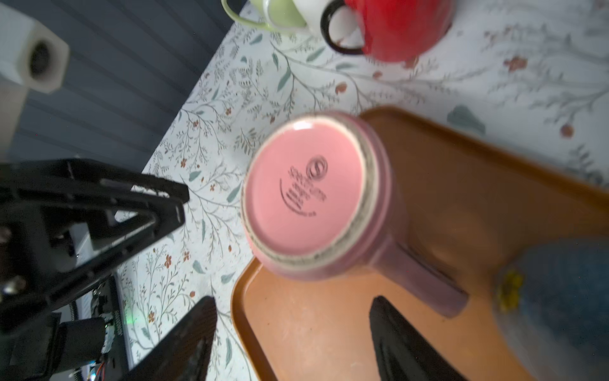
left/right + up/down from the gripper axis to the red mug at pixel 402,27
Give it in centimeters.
To center the red mug at pixel 402,27 on the tool axis, the gripper moves 10.0 centimeters to the right and 12.0 centimeters up.
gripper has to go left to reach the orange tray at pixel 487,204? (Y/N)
N
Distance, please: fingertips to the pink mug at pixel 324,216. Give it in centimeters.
That's about 4.0 centimeters.
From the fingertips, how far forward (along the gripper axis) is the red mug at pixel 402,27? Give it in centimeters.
That'd be 16.5 centimeters.
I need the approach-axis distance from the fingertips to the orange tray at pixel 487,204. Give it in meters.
About 0.071 meters.
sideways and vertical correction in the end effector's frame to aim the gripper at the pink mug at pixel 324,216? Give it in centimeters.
Move the gripper 1.6 centimeters to the right and 3.1 centimeters up.
